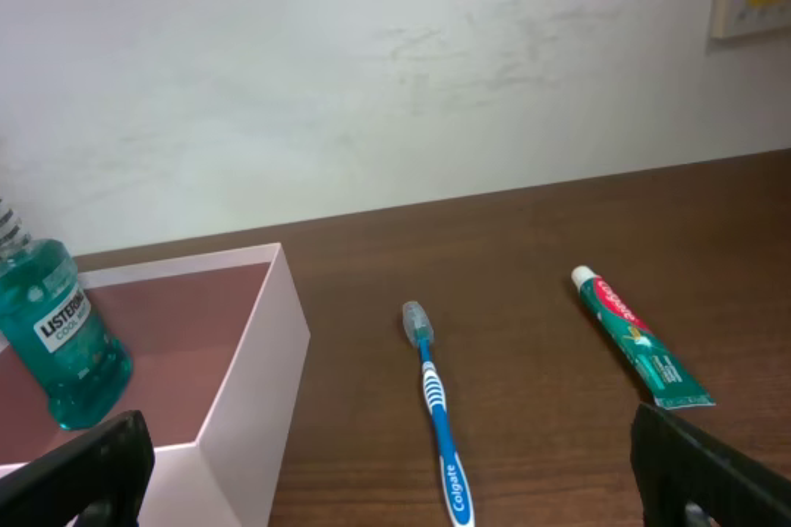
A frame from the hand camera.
**Question:** After turning this image 90 degrees to the left, is the toothpaste tube in the top or bottom half?
**Answer:** top

**Question:** Moving the toothpaste tube away from the photo's centre by pushing: which side is the pusher on, left or right?
**Answer:** left

